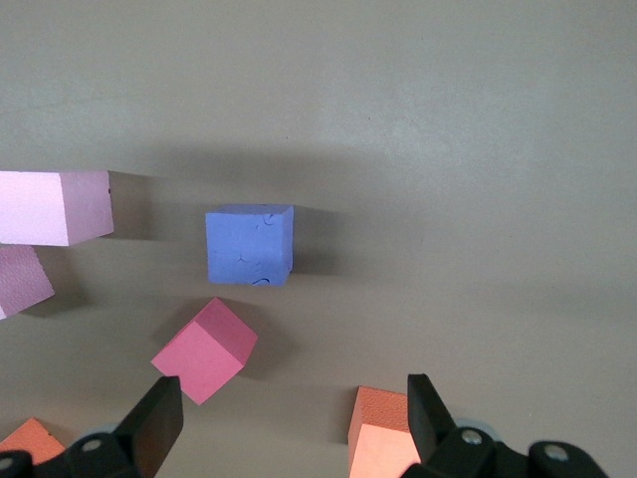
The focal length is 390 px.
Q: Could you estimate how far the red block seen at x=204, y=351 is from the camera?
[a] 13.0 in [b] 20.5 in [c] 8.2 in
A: a
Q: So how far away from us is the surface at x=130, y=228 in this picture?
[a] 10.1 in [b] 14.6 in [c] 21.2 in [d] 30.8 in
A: b
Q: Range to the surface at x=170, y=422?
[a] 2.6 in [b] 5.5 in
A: b
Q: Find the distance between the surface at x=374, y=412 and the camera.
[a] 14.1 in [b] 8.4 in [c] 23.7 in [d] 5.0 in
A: a
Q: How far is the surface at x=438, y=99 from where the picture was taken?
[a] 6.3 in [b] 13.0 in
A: b
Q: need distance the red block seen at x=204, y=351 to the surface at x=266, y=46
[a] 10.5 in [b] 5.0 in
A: a
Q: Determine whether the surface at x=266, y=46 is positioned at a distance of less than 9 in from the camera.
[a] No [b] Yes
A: a
